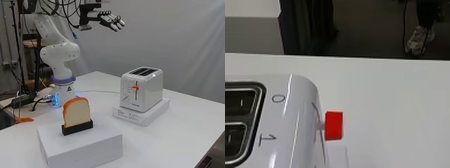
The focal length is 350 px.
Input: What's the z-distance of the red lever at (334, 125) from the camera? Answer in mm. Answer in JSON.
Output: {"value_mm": 331}
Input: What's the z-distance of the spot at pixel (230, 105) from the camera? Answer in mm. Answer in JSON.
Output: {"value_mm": 363}
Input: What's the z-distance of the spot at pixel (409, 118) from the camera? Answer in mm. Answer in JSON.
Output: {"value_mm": 602}
